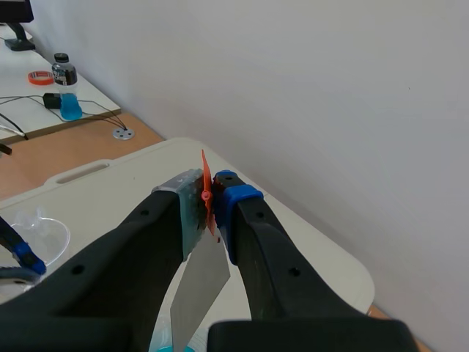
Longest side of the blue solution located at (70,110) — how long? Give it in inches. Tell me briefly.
Best guess, 3.7 in.

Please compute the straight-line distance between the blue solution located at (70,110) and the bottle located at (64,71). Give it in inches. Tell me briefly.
Roughly 5.8 in.

